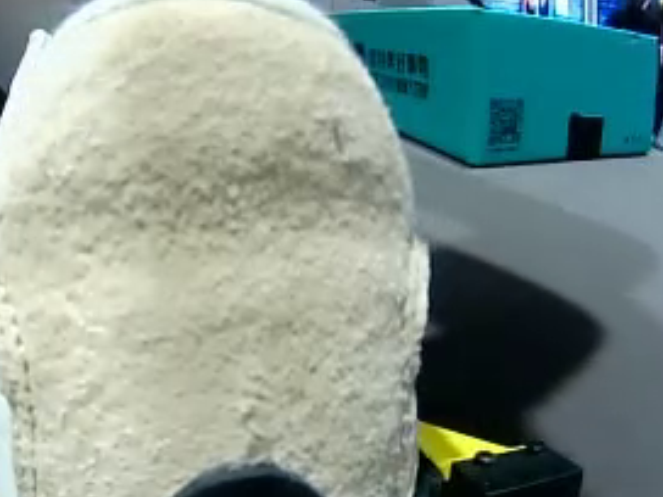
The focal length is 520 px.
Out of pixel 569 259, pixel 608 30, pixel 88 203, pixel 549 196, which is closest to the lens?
pixel 88 203

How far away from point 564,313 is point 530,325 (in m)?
0.024

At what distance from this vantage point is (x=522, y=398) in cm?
17.5

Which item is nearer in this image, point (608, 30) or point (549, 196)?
point (549, 196)

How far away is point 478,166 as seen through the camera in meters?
0.457

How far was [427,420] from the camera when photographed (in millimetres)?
165

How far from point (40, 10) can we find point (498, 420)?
2599 mm

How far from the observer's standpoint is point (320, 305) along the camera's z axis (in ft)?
0.172

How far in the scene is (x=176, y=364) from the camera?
0.047 meters

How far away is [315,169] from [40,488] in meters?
0.045

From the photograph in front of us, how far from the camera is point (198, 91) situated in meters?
0.045

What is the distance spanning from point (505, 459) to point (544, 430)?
0.089 m

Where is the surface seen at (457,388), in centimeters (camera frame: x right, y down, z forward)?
(4.7, 5.0, 18.1)

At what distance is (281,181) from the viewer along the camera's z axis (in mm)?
50

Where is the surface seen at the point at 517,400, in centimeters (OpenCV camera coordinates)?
(7.0, 5.3, 17.3)

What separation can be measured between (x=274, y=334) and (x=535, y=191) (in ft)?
1.282

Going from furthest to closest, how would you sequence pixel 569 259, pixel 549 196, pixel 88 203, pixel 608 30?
pixel 608 30 → pixel 549 196 → pixel 569 259 → pixel 88 203

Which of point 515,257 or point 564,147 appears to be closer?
point 515,257

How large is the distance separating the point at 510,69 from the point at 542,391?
0.335m

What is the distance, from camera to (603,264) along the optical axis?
277 millimetres

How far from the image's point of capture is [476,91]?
0.430 meters

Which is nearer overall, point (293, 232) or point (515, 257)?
point (293, 232)

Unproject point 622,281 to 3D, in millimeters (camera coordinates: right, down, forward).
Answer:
(166, 18, 257)
